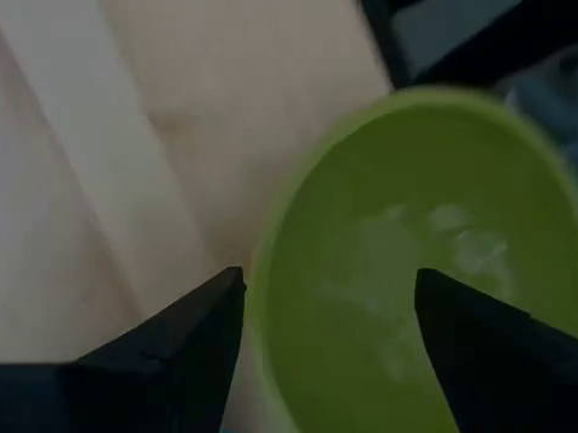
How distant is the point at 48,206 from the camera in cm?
20.2

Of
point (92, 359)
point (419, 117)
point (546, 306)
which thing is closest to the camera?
point (92, 359)

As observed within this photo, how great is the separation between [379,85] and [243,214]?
0.125 meters

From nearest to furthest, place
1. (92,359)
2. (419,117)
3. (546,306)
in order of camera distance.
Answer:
1. (92,359)
2. (419,117)
3. (546,306)

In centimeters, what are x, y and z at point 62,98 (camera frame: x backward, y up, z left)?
(-20.5, 6.1, 11.7)

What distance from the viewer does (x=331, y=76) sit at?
24.8 cm

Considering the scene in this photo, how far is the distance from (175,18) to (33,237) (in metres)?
0.140

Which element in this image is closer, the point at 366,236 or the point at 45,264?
the point at 45,264

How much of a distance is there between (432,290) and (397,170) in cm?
13.6

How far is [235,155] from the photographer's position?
0.752 ft

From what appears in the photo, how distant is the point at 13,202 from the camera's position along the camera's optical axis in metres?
0.198

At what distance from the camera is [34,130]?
201mm

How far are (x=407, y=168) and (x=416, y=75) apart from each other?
0.290 ft

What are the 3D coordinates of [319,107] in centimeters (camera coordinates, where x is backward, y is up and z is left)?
(-24.5, 6.8, -2.0)

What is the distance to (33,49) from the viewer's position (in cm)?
20.2

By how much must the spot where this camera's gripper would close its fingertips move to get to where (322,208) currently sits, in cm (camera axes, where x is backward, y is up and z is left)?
(-11.1, 2.5, -0.4)

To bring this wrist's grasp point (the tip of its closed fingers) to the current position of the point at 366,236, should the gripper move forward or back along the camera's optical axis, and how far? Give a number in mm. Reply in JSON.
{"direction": "forward", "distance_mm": 129}

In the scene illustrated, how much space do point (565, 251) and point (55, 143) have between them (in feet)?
0.900

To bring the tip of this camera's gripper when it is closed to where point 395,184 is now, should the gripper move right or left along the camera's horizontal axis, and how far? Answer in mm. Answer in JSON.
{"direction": "right", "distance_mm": 48}

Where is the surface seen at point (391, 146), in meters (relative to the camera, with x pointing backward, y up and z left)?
(-0.205, 0.037, -0.055)

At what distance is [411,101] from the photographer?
169 mm

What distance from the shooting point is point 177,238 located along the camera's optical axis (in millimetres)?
219

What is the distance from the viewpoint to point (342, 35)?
0.251 metres

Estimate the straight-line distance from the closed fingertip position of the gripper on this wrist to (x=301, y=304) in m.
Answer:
0.116

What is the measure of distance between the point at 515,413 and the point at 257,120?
0.200 m

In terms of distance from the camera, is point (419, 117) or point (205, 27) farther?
point (205, 27)
